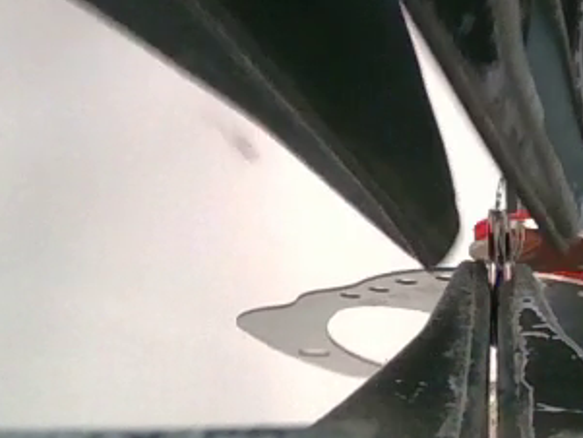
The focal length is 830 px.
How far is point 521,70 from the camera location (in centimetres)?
9.4

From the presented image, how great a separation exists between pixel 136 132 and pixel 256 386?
18.4 cm

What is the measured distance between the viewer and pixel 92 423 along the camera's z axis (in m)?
0.481

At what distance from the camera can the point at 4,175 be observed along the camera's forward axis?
56.6 centimetres

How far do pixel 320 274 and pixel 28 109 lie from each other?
23.2 cm

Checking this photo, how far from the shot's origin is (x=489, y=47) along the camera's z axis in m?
0.088

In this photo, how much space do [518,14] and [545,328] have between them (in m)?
0.042

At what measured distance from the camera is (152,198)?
1.726 ft

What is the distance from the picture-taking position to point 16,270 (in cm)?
53.4

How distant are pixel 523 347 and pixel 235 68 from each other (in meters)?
0.047

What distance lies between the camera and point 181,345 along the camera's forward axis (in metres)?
0.482

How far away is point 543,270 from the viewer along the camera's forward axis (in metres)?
0.144

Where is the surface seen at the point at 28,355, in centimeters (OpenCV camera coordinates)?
(-13.8, 7.4, 50.9)

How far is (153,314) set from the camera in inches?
19.46

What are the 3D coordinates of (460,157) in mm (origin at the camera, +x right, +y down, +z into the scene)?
(97, -35, 473)

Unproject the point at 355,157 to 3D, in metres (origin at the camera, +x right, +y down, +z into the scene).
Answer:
(0.009, -0.008, 0.112)
